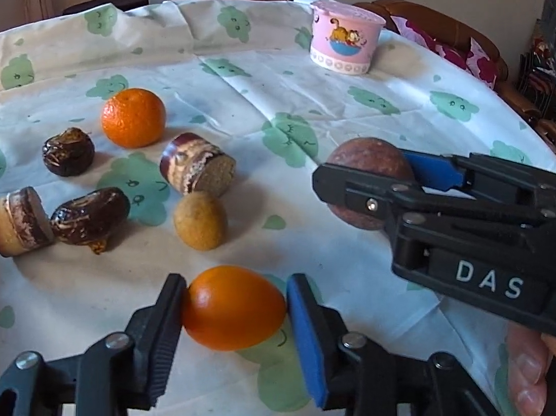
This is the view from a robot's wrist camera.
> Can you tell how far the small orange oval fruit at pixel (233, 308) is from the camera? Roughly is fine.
around 10 cm
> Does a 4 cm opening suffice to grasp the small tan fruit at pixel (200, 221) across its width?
yep
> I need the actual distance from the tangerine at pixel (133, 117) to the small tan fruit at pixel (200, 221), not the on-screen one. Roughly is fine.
around 10 cm
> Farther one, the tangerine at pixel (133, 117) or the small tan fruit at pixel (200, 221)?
the tangerine
